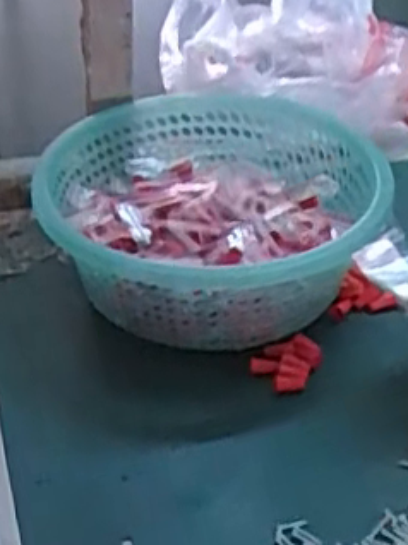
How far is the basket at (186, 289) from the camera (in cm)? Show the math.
Edges: (31, 212), (392, 212)
Real span ≈ 30.0 cm
Span in pixels = 392 - 31 = 361 px
Focal length ≈ 980 px
Depth = focal length × real span / span in pixels = 980 × 30.0 / 361 = 81.4 cm
